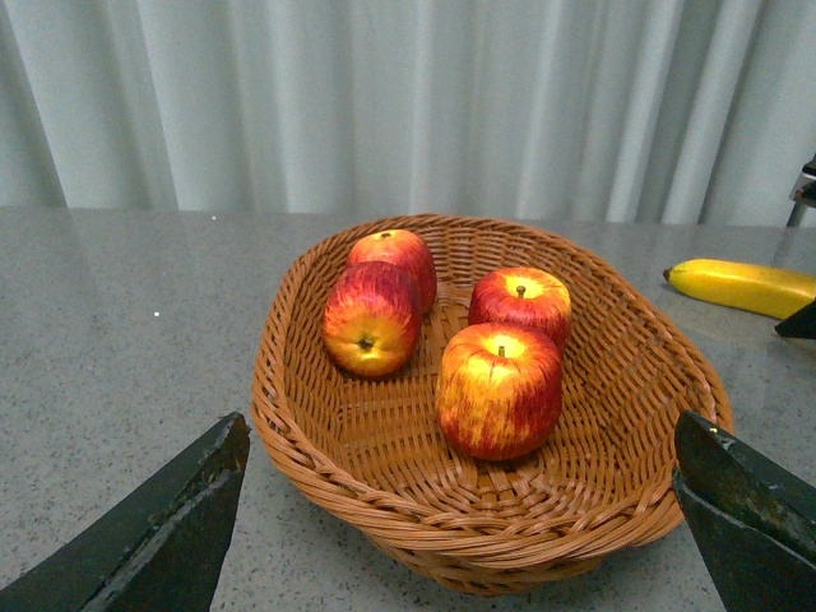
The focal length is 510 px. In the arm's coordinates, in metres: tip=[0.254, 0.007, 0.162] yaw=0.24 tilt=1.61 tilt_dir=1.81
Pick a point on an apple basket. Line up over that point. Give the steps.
Apple basket: at (381, 472)
Where the gripper would land: below the picture
Offset right in the picture: about -0.020 m
Offset up in the picture: about 0.117 m
Picture right, in the arm's axes = (cos(yaw), sin(yaw)) = (cos(0.24), sin(0.24)) = (0.971, 0.238)
Picture up, in the arm's axes = (-sin(yaw), cos(yaw)) = (-0.238, 0.971)
Move = offset right * picture right + offset up * picture up = -0.020 * (0.971, 0.238) + 0.117 * (-0.238, 0.971) = (-0.047, 0.109) m
Target = tip + move = (0.254, 0.007) + (-0.047, 0.109) = (0.207, 0.116) m
Distance to move = sqrt((-0.047)^2 + 0.109^2) = 0.119 m
Lined up already (within 0.02 m)? 0.119 >= 0.02, so no
